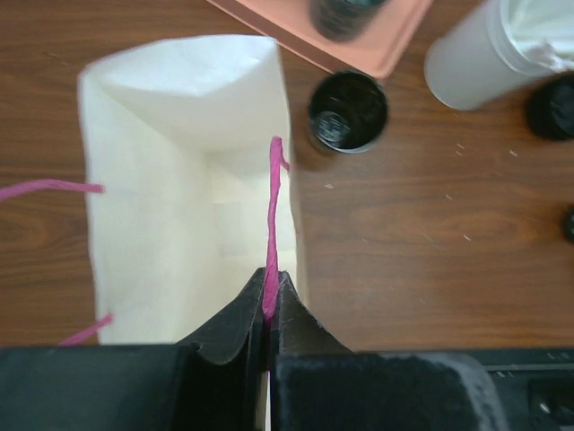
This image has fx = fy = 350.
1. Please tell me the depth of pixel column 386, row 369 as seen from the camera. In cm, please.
3.3 centimetres
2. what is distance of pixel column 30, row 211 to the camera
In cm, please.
43.7 centimetres
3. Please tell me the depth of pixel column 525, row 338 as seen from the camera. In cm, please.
51.5 centimetres
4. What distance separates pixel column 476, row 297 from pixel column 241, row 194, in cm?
36.7 centimetres
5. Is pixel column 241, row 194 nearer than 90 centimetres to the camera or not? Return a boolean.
true
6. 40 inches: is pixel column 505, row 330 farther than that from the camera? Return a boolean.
false
